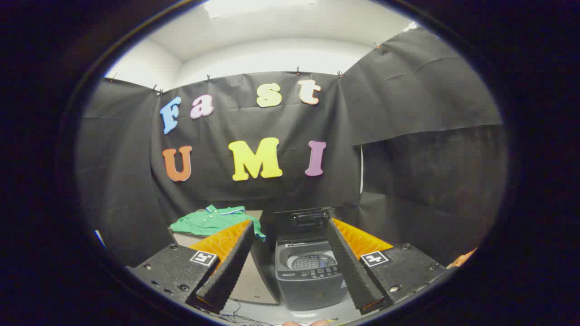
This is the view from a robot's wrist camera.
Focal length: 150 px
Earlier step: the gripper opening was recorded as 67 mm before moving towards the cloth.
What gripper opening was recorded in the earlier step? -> 67 mm
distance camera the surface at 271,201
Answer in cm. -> 102.9
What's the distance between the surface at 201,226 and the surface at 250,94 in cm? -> 92.7
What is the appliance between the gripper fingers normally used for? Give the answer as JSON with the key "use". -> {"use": "washing clothes"}
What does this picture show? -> A fisheye view from a gripper with two orange and black fingers, facing a small top-loading washing machine and a green cloth in front of black curtains with colourful letters on them.
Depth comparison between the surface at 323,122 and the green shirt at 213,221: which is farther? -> surface at 323,122
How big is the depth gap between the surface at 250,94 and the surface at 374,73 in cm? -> 30.6
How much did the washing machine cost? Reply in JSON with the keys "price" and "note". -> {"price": null, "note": "The price can't be told from the photo."}
